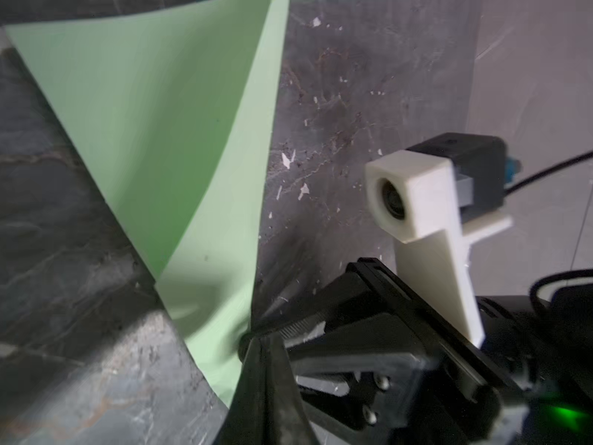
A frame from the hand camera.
Operator: In order to align with the green sheet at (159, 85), should the arm translate left or right?
Robot: left
Operator: How far ahead of the fingertips is the green sheet, measured along the gripper's pointing direction in centimetres? Just the number.
Robot: 3
Operator: Self-check: in my camera frame, up or down to aim at the green sheet?
Robot: up
